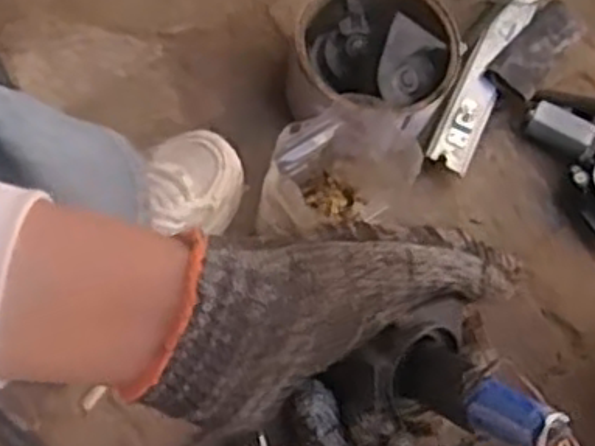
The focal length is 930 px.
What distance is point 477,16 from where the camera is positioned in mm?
963

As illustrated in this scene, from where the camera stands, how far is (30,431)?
76.5 centimetres

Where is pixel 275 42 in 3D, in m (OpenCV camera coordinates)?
(-0.022, -0.179, 0.935)

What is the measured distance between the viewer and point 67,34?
911mm

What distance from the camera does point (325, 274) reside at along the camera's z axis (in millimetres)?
294

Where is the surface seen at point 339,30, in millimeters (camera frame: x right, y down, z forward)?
(39, -182, 890)

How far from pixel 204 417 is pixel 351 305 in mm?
63

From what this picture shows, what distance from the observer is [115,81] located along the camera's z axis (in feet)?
2.96

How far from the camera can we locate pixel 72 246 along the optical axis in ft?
0.97

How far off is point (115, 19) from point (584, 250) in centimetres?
50.9

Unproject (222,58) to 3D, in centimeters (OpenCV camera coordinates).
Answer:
(-7.4, -16.2, 92.4)

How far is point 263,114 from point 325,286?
630 mm

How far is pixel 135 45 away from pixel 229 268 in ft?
2.19

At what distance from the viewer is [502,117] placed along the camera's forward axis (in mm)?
931

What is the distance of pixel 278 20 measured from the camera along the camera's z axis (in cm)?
94.5

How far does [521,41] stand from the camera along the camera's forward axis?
94.6 centimetres

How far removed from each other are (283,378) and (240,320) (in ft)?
0.09

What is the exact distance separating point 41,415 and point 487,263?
0.54 meters
